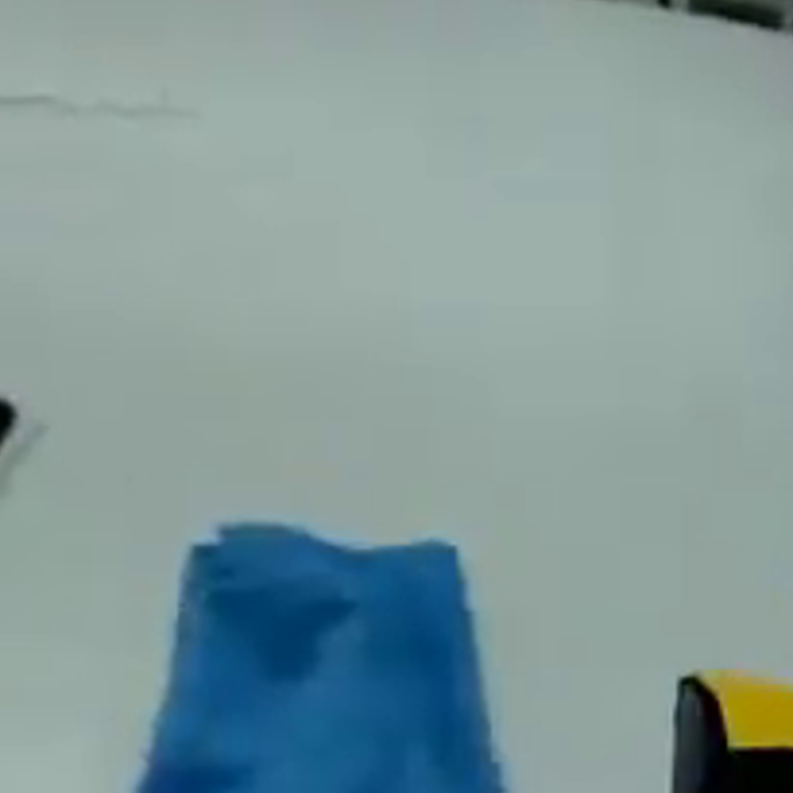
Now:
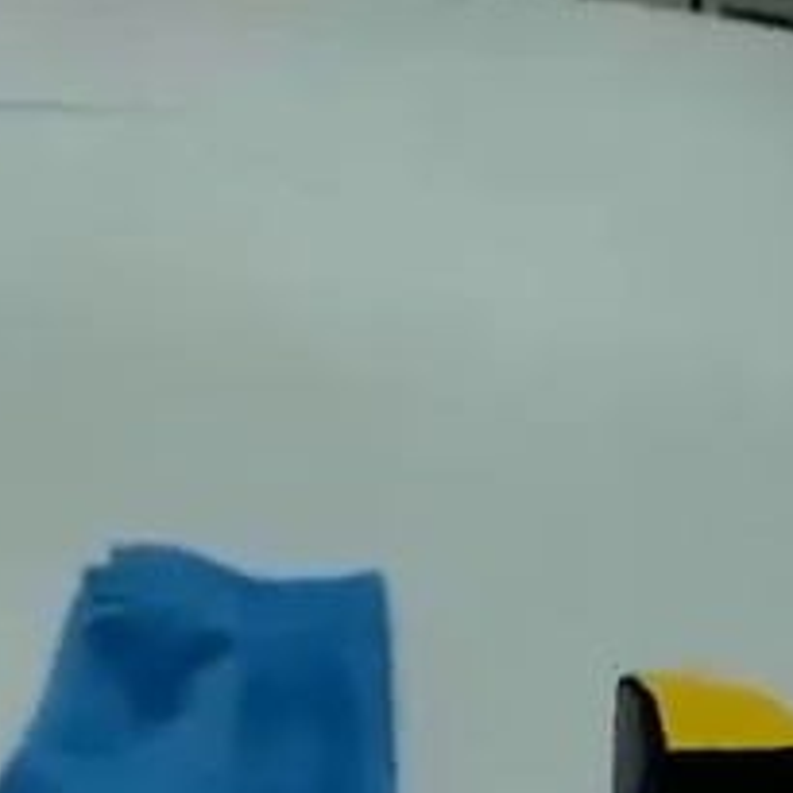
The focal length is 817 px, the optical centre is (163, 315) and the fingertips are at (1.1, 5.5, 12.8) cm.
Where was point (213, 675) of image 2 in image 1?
[338, 635]
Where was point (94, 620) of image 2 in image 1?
[212, 594]
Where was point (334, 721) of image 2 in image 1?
[432, 665]
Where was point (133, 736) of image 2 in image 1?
[271, 693]
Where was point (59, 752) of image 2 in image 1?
[203, 713]
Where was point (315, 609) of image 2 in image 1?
[401, 573]
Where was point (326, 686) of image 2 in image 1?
[421, 637]
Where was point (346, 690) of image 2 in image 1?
[438, 639]
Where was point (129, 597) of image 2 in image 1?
[243, 572]
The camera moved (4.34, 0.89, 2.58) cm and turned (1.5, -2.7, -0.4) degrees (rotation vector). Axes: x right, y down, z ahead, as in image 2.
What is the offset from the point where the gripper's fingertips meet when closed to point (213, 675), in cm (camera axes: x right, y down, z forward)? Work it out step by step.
Match in image 1: (338, 635)
Lens distortion: noticeable, but triangulation still works here
Corrected for the turn = (338, 635) rotated by (-1.5, 2.7, 0.4) degrees = (378, 665)
Shift in x = 378 - 213 = 165 px
Pixels from centre = 378 - 163 = 215 px
Depth = (focal length * move right - pixels from centre * move ahead) / shift = (817 * 4.34 - 215 * 2.58) / 165 = (3545.78 - 554.7) / 165 = 2991.08 / 165 = 18.1 cm
Right of the camera ≈ 1.2 cm
Down from the camera ≈ 8.6 cm
From the fingertips = (right, down, depth) - fingertips = (1.2, 8.6, 18.1) - (1.1, 5.5, 12.8) = (0.1, 3.1, 5.3) cm
Between the fingers? no
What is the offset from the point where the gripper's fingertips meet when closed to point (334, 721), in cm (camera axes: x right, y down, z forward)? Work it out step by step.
Match in image 1: (432, 665)
Lens distortion: too large to triangulate
Estimated depth ≈ 16.7 cm
Right of the camera ≈ 3.9 cm
Down from the camera ≈ 9.3 cm
From the fingertips = (right, down, depth) - fingertips = (3.9, 9.3, 16.7) - (1.1, 5.5, 12.8) = (2.8, 3.8, 3.9) cm
Between the fingers? no
